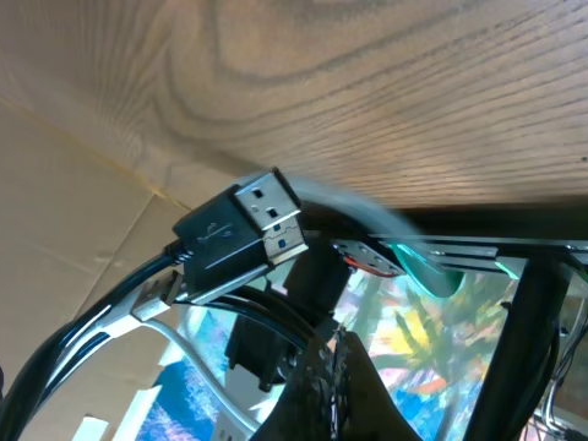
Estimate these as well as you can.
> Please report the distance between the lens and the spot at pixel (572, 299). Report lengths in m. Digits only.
0.222
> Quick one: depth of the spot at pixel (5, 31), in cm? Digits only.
39.5
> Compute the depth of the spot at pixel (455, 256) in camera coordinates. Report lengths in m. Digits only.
0.287
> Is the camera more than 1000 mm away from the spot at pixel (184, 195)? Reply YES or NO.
NO
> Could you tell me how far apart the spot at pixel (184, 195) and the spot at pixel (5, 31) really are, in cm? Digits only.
43.0
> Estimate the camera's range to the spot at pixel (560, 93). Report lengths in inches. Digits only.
5.3
